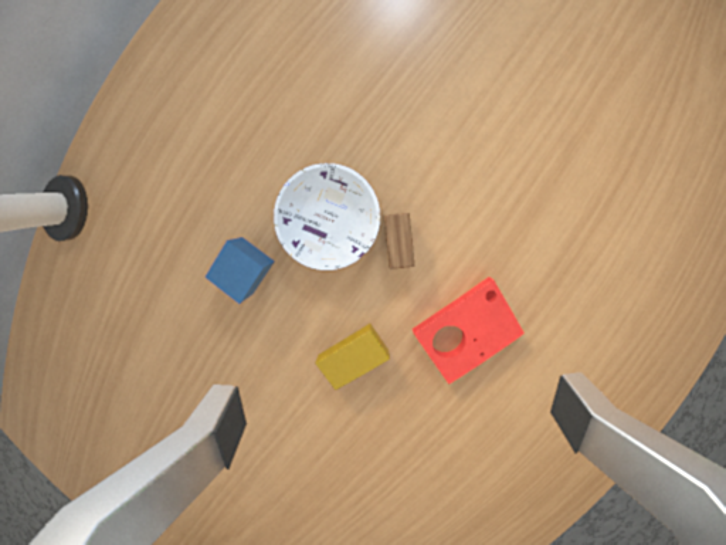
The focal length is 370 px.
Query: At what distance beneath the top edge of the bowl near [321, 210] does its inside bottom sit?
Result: 3.0cm.
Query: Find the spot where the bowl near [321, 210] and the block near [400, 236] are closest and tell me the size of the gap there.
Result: 0.5cm.
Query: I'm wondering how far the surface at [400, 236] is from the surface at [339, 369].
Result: 15.5cm.
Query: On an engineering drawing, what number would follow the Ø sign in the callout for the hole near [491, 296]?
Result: 1.3cm.
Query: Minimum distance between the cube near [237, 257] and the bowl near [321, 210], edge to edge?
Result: 2.5cm.
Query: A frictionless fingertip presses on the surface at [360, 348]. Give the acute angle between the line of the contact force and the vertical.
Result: 1 degree.
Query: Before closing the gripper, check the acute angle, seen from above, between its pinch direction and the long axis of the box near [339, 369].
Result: 32 degrees.
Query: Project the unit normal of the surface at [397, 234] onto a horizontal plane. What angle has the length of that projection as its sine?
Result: 0 degrees.
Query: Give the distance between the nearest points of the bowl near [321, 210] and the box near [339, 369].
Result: 7.2cm.
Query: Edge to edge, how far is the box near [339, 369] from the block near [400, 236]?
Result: 6.7cm.
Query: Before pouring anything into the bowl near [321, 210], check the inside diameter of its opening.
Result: 9.8cm.
